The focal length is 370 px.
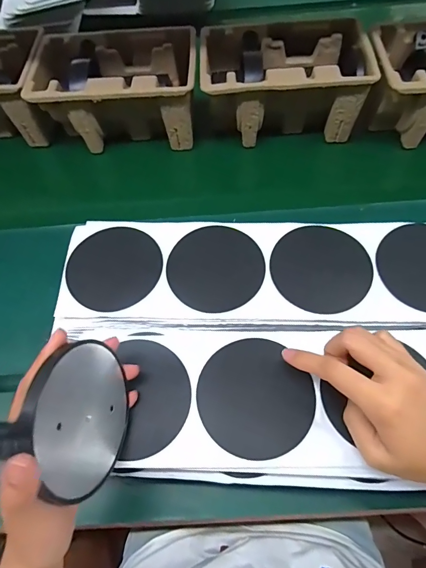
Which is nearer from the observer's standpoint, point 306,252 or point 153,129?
point 306,252

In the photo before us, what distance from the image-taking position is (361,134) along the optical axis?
1.886 feet

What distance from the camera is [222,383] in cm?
31.4

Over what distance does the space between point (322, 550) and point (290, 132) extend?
546mm

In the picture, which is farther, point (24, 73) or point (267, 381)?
point (24, 73)

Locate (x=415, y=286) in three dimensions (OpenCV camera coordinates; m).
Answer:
(0.189, 0.003, 0.350)

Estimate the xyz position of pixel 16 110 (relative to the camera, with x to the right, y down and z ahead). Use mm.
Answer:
(-279, -247, 533)

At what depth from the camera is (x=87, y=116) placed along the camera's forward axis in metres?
0.520

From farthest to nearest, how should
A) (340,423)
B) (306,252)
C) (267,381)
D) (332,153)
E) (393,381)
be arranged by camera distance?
(332,153) > (306,252) > (267,381) > (340,423) > (393,381)

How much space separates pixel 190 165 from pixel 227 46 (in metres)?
0.181

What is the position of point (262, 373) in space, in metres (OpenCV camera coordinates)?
(0.042, 0.076, 0.318)

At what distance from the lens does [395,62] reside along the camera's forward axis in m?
0.538

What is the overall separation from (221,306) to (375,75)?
36.3 cm

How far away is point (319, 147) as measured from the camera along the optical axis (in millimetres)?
592

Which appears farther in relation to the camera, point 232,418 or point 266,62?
point 266,62

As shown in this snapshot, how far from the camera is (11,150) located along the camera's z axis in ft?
2.025

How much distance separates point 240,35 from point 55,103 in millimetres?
276

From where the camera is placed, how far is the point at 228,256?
37.3cm

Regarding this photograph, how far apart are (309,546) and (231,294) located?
0.299 m

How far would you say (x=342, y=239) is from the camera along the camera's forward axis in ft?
1.225

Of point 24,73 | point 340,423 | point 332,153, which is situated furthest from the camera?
point 332,153

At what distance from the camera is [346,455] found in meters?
0.284

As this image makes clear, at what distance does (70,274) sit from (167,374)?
5.80 inches
